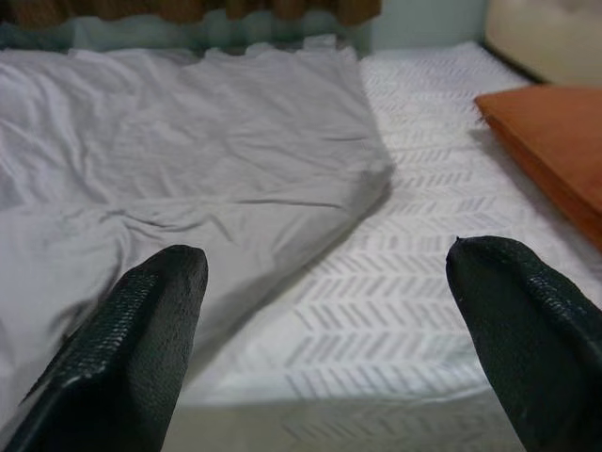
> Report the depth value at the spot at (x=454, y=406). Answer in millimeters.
I'd estimate 398 mm.
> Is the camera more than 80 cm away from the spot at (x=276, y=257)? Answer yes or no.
No.
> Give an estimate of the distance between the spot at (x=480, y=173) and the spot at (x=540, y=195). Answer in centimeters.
Close to 9.2 cm.
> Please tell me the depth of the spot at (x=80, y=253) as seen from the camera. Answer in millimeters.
Roughly 419 mm.
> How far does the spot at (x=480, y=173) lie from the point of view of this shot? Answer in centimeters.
About 61.6 cm from the camera.
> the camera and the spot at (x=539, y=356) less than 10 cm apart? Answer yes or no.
Yes.
